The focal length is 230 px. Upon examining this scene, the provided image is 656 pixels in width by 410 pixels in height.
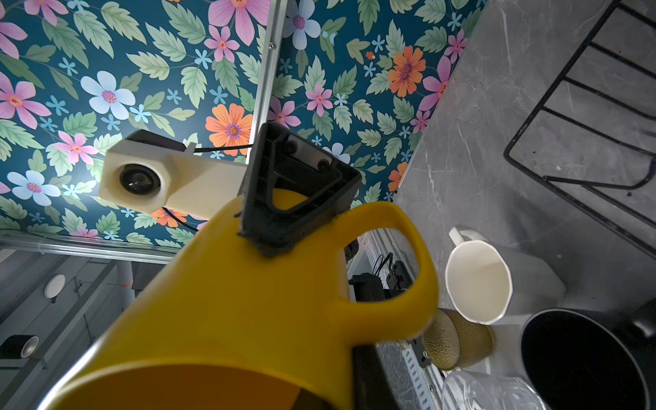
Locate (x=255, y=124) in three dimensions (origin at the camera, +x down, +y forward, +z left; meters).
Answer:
(-0.158, 0.525, 0.201)

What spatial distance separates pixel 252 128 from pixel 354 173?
46.6 cm

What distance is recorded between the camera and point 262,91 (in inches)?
19.51

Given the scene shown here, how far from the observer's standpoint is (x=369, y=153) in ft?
2.171

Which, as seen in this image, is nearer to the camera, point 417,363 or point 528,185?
point 528,185

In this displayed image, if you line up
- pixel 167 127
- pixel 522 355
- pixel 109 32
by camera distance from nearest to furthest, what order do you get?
1. pixel 522 355
2. pixel 109 32
3. pixel 167 127

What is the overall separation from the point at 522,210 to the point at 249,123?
568mm

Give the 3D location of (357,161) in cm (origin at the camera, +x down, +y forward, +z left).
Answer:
(-9.9, 66.9, -4.4)

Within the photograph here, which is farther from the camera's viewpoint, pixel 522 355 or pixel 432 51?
pixel 432 51

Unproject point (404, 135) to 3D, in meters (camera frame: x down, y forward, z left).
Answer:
(-0.165, 0.652, -0.175)

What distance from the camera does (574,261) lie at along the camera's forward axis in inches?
10.48

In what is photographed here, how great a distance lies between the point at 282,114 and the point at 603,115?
0.552 metres

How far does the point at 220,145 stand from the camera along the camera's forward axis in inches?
22.53

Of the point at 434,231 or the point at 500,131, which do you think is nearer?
the point at 500,131

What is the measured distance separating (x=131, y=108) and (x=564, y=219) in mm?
793

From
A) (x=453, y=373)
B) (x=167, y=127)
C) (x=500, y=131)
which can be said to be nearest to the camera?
(x=453, y=373)

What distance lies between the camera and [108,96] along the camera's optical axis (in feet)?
1.586

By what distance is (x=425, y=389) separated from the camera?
424 millimetres

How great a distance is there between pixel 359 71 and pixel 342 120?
0.114 metres

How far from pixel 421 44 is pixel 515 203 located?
0.409 meters

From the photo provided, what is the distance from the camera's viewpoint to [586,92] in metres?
0.284

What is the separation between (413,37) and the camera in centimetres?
53.3

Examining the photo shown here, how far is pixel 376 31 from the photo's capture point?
0.514 metres
